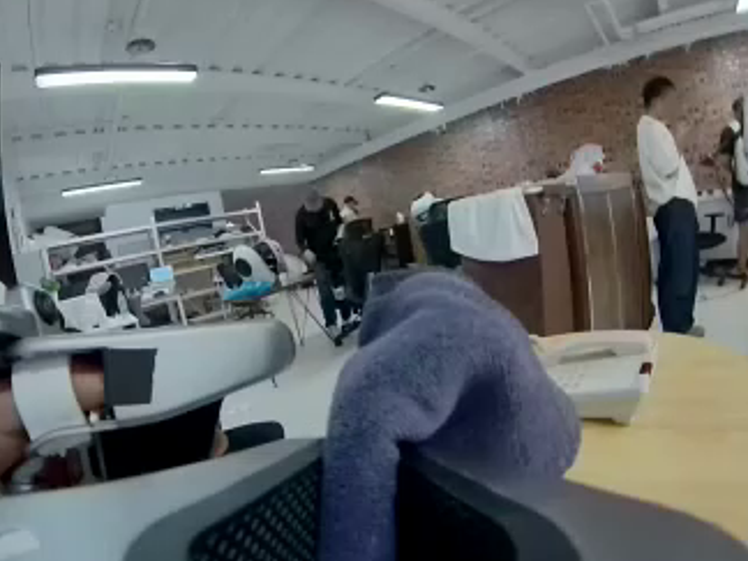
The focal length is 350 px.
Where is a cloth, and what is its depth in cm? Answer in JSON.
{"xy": [488, 227], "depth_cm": 118.0}
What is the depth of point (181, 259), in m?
4.809
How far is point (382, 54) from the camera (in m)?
3.364
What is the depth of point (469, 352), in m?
0.099
